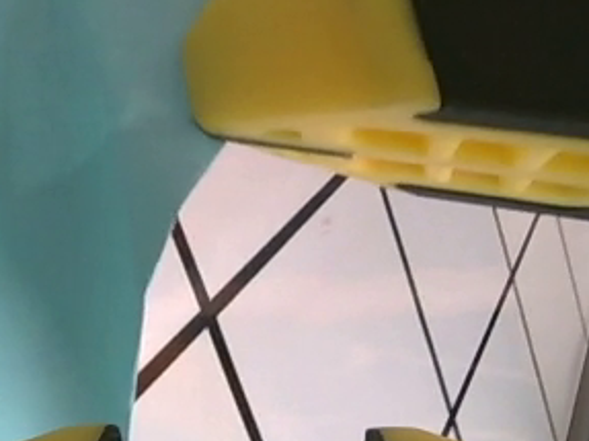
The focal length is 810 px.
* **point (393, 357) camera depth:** 252 mm
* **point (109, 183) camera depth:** 152 mm
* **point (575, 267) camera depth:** 474 mm
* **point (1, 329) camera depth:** 127 mm
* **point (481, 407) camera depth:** 313 mm
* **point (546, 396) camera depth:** 391 mm
